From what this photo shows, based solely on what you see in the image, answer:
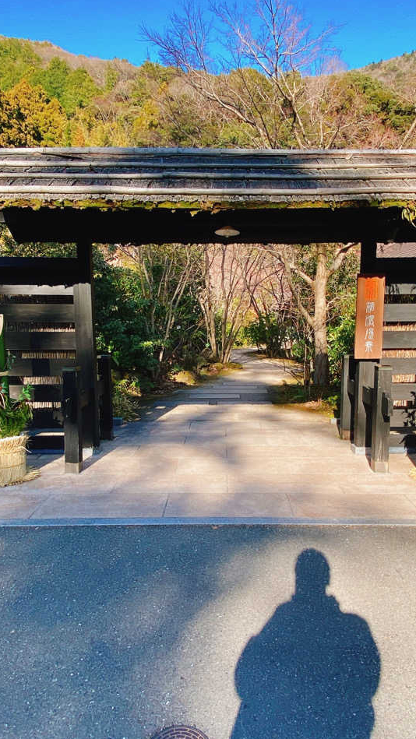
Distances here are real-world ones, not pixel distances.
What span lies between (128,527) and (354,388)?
3.45 m

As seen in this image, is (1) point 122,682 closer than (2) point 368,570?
Yes

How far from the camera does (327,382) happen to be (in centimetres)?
957

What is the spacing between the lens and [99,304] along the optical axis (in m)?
9.62

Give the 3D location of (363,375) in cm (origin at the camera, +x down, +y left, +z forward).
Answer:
(8, -180, 577)

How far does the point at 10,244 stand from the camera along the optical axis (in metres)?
9.03

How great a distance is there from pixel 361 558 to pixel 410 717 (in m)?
1.33

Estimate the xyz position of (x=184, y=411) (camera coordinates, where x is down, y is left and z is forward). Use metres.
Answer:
(0.72, 0.39, 8.58)

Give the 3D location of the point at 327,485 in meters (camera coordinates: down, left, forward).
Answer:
(1.11, -1.14, 4.75)

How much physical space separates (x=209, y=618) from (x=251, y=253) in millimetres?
12761

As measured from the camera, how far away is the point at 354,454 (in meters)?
5.79

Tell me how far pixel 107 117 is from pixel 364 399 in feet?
73.6

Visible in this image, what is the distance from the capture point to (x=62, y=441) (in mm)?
6061

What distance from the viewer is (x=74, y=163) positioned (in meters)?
5.65

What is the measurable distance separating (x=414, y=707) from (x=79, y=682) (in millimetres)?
1473

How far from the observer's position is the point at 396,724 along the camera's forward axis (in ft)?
6.59

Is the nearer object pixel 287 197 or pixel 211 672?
pixel 211 672

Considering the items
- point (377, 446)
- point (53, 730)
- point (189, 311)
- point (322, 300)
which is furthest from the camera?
point (189, 311)

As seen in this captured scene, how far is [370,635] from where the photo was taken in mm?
2561

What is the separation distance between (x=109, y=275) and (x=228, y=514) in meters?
6.77

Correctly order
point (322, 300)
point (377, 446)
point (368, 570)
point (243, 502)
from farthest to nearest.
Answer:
point (322, 300)
point (377, 446)
point (243, 502)
point (368, 570)

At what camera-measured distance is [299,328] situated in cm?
1266

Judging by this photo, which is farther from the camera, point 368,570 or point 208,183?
point 208,183
